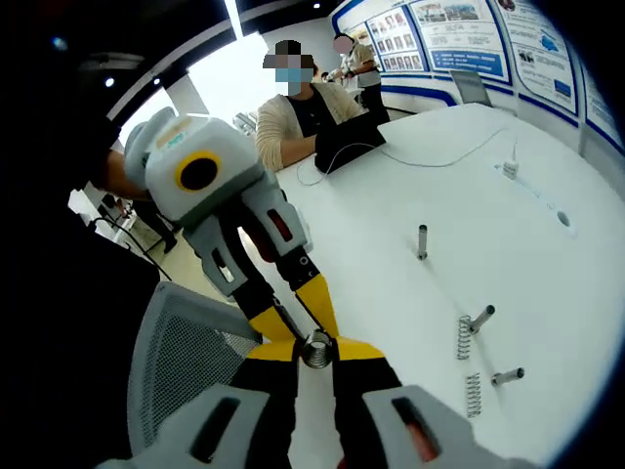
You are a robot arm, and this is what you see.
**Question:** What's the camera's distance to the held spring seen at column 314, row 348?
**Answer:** 10.4 cm

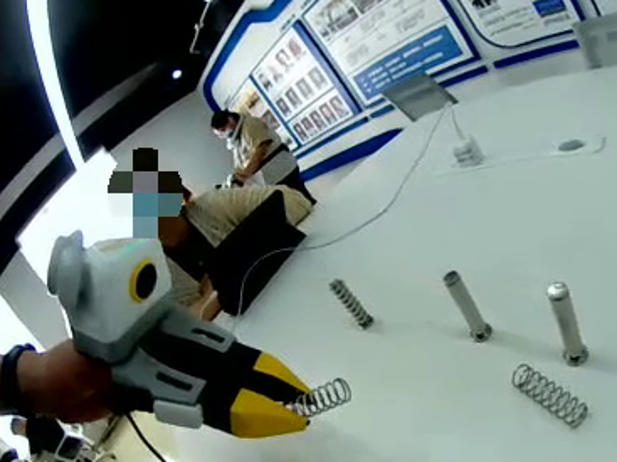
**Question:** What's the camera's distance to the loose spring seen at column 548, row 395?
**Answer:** 14.3 cm

